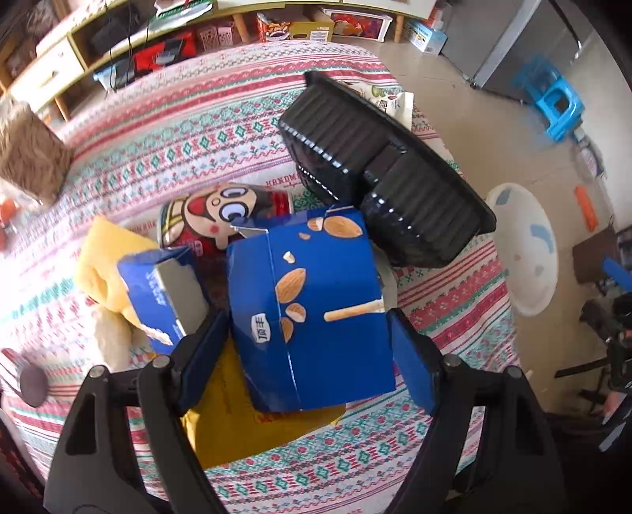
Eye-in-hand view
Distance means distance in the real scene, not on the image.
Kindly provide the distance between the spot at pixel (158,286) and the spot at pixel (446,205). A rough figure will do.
12 cm
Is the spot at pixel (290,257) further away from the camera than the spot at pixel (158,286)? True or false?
True
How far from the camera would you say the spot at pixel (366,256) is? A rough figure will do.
11 cm
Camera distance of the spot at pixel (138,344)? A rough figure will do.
15 cm
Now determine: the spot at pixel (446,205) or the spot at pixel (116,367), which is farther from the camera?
The spot at pixel (116,367)
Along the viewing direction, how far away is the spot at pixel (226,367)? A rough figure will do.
9 cm
